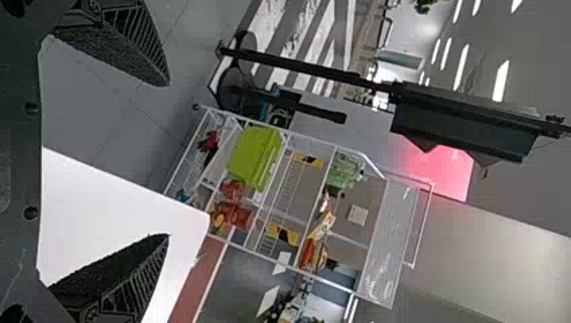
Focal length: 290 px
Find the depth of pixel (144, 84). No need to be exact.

About 1.40 meters from the camera.

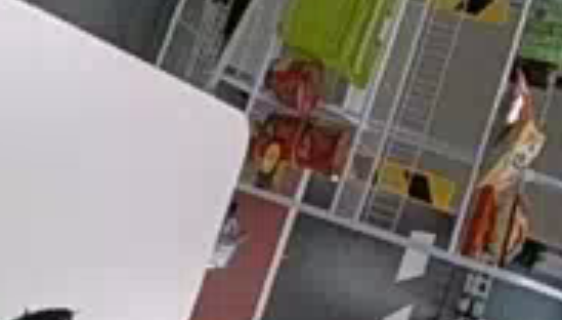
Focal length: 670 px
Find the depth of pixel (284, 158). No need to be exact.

About 1.63 meters from the camera.

